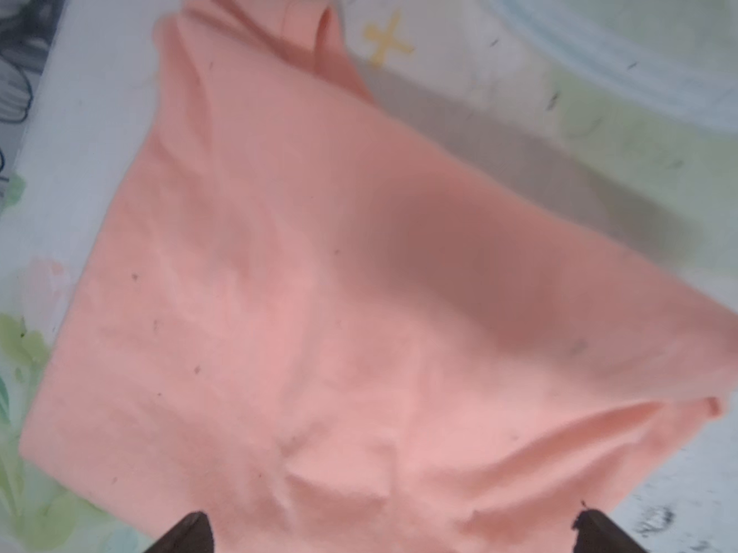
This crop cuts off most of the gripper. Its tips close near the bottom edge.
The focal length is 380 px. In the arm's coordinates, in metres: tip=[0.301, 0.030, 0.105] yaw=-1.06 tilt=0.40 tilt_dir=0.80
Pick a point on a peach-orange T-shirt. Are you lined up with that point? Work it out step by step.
Peach-orange T-shirt: pixel (362, 360)
Where the gripper would land: (412, 434)
Error right in the image: about -0.020 m
Error up in the image: about 0.032 m
Image right, in the arm's axes = (cos(yaw), sin(yaw)) = (cos(-1.06), sin(-1.06)) = (0.489, -0.872)
Image up, in the arm's axes = (-sin(yaw), cos(yaw)) = (0.872, 0.489)
Move = error right * image right + error up * image up = -0.020 * (0.489, -0.872) + 0.032 * (0.872, 0.489) = (0.018, 0.033) m
Target = tip + move = (0.301, 0.030) + (0.018, 0.033) = (0.319, 0.063) m
Length of the move = sqrt(0.018^2 + 0.033^2) = 0.038 m
Lined up (within 0.02 m)? 0.038 >= 0.02, so no
